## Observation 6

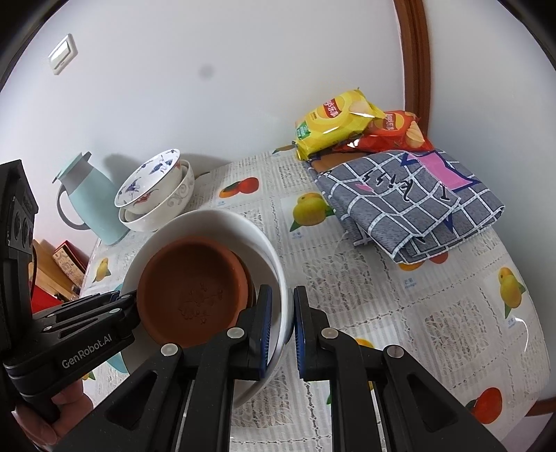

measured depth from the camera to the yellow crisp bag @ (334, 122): 34 centimeters.
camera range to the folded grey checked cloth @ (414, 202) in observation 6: 26 centimeters.
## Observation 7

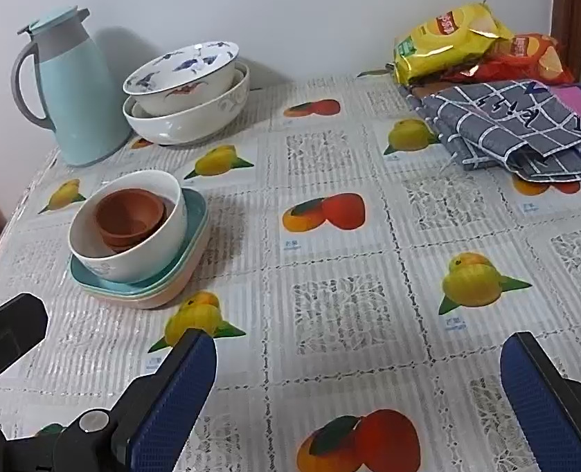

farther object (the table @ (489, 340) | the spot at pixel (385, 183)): The spot at pixel (385, 183).
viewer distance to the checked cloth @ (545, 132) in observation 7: 43 centimeters.
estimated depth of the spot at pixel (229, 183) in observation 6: 43 centimeters.
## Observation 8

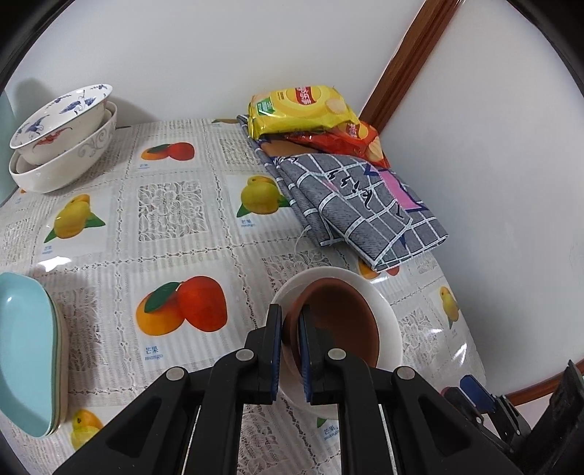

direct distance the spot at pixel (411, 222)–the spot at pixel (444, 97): 36 centimeters.
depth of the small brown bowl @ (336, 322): 13 centimeters.
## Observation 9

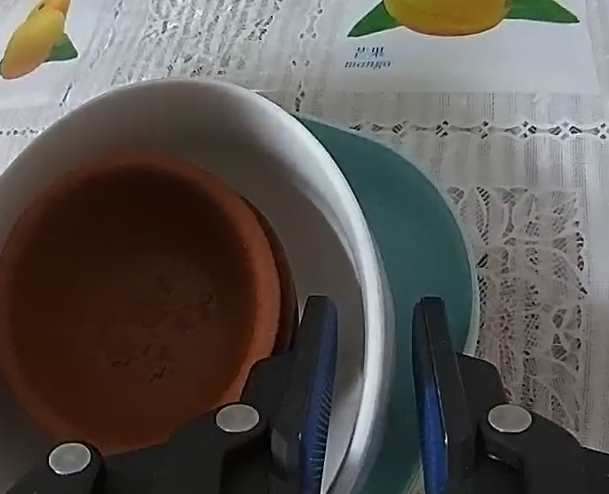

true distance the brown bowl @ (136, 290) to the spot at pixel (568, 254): 12 centimeters.
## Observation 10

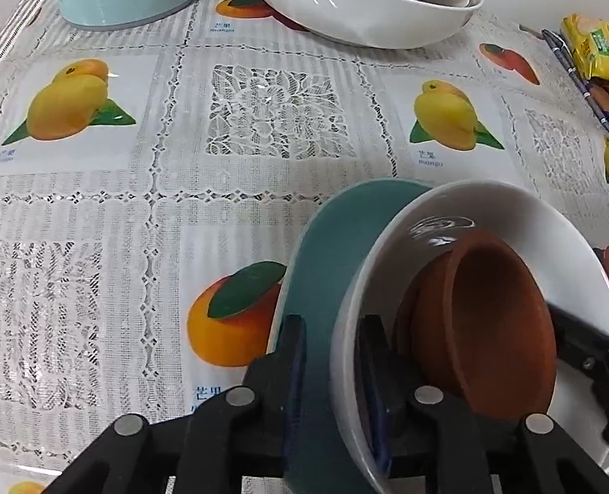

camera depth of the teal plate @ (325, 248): 13 centimeters.
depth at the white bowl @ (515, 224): 13 centimeters.
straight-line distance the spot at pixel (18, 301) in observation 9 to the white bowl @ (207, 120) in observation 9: 7 centimeters.
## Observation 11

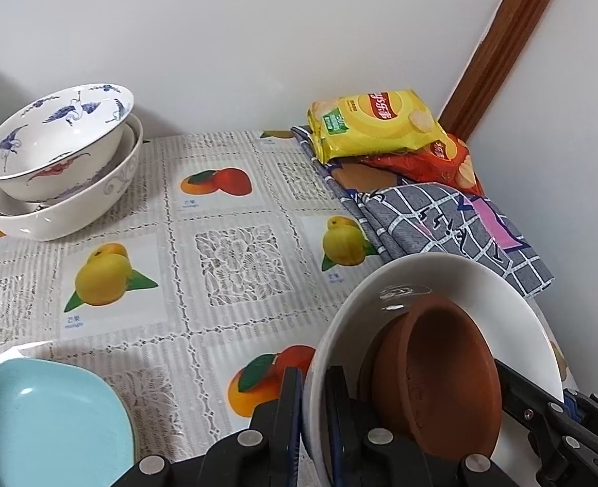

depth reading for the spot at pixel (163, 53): 33 centimeters.
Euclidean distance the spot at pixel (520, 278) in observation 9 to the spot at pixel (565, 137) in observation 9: 5 centimeters.
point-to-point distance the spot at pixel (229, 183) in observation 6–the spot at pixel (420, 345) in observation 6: 44 centimeters.
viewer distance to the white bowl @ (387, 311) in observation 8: 18 centimeters.
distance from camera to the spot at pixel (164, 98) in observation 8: 29 centimeters.
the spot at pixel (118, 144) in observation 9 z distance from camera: 14 centimeters.
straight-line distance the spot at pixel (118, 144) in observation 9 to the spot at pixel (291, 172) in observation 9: 5 centimeters.
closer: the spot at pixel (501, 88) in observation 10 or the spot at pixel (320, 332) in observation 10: The spot at pixel (320, 332) in observation 10.
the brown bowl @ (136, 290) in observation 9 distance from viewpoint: 13 centimeters.
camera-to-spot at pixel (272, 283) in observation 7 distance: 38 centimeters.
